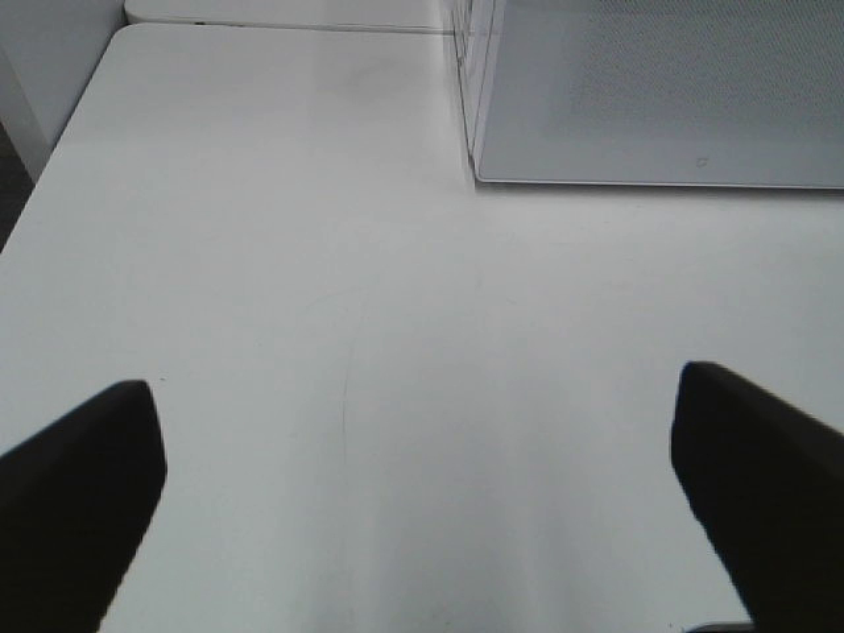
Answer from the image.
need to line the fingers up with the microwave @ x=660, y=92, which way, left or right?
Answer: Right, no doubt.
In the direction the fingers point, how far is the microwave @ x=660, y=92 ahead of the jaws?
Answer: I'd say 38.1 cm.
